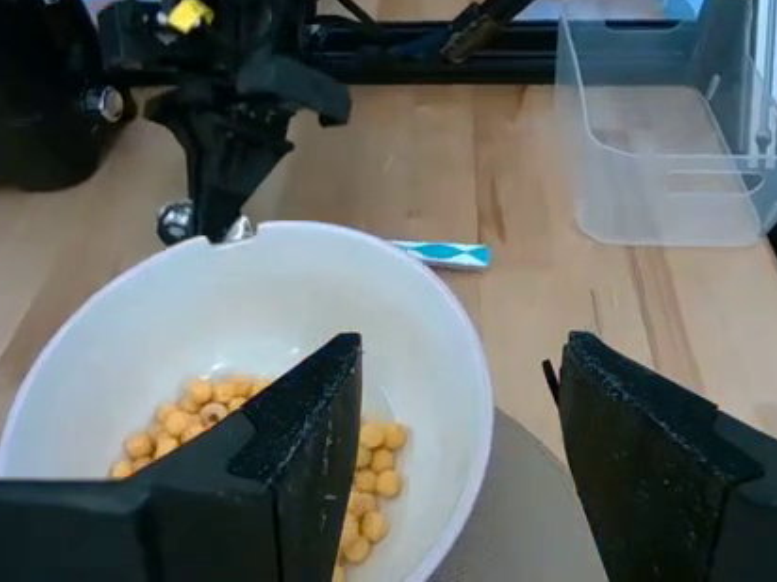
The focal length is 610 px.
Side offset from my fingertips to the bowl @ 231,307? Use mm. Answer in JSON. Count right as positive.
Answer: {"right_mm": -93}
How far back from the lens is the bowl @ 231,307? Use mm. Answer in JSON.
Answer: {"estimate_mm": 300}
